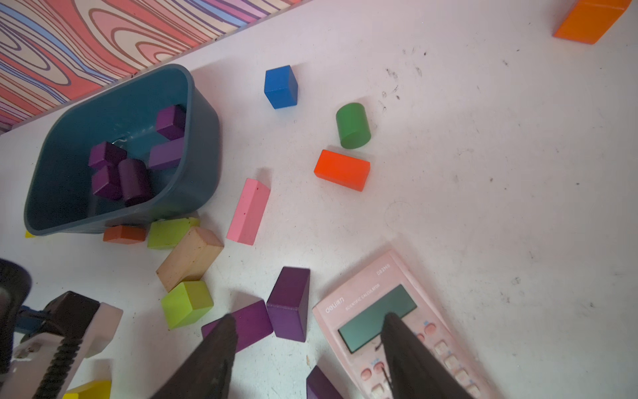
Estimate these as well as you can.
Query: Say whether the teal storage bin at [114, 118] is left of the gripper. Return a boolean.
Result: true
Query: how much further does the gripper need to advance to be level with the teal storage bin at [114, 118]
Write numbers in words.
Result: twenty-seven centimetres
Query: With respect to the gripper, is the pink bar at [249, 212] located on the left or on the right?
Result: left
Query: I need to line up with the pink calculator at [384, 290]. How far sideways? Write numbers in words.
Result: right six centimetres
